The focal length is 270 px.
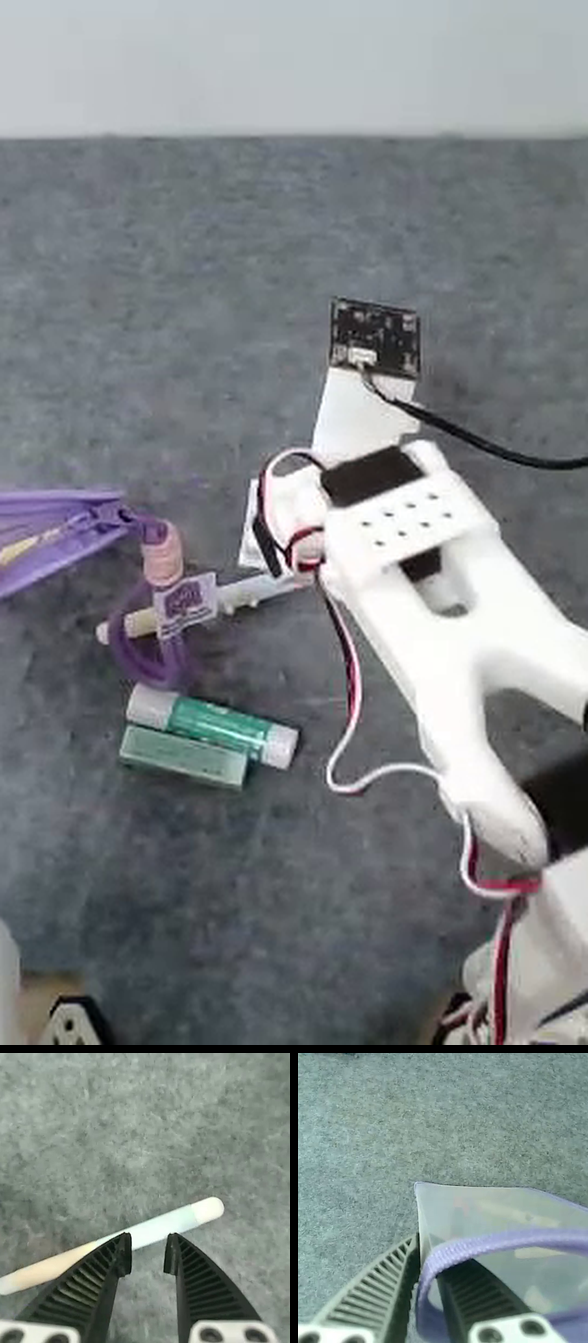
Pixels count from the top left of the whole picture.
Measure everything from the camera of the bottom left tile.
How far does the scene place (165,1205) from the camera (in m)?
0.15

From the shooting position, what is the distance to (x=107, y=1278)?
0.334 feet

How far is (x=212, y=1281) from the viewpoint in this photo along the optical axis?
0.320 ft

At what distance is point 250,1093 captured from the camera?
0.13 m

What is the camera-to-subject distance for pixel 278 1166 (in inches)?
5.27

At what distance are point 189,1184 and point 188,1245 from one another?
0.122 feet

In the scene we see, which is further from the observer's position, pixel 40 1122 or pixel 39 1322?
pixel 40 1122

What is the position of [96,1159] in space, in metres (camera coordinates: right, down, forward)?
(-0.027, -0.021, 0.152)

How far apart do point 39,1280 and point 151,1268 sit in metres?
0.07

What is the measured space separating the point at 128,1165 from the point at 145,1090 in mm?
40

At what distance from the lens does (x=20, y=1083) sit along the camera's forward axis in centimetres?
15.6

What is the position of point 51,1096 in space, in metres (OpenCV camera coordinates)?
(-0.051, -0.056, 0.153)

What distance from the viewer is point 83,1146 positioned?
0.15m

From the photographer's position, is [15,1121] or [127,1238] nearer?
[127,1238]

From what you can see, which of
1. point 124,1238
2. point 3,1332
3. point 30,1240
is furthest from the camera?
point 30,1240

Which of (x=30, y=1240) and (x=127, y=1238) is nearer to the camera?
(x=127, y=1238)

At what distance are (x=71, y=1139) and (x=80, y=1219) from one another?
46 mm

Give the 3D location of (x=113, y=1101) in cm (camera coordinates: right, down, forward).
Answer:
(-1.7, -5.2, 14.7)

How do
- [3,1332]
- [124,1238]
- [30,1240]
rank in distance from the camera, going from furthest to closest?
[30,1240] > [124,1238] > [3,1332]

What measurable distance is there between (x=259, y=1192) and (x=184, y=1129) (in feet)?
0.17

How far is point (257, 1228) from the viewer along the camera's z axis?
0.14 meters

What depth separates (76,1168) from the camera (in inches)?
6.10
